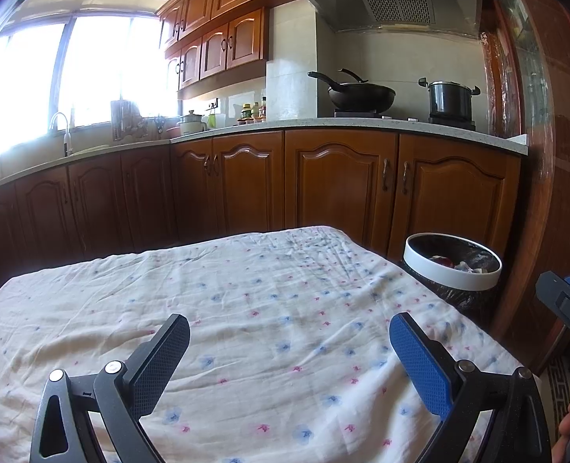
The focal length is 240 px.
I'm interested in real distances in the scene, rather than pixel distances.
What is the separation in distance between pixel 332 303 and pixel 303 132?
0.78 m

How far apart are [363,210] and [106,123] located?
1.78 metres

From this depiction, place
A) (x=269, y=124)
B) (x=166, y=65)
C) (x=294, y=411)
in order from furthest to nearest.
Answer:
(x=166, y=65), (x=269, y=124), (x=294, y=411)

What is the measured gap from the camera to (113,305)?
0.28 m

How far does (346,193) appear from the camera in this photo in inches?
35.98

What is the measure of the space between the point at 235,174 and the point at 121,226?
2.521ft

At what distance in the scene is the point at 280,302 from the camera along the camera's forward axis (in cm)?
31.3

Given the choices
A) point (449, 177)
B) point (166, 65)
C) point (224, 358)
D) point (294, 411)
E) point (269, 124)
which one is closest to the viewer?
point (294, 411)

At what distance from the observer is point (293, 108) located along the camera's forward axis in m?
1.23

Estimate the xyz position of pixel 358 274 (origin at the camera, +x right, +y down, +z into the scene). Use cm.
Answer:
(11.6, 6.8, 37.9)

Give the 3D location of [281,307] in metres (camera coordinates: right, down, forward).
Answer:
(-0.005, 0.096, 0.305)

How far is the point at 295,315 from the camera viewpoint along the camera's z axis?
0.29 metres

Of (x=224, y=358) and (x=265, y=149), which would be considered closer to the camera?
(x=224, y=358)

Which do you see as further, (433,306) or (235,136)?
(235,136)

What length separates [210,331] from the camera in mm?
258

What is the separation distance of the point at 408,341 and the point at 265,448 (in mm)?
137

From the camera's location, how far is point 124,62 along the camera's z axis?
4.555 ft

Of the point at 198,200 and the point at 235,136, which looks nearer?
the point at 235,136

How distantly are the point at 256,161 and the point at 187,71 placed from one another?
1199 mm

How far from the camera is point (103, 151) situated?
1052 mm

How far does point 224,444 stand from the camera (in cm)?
13.0

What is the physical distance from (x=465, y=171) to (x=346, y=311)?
69.8 centimetres

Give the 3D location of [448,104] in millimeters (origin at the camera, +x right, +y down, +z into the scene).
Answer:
(650, -524, 743)
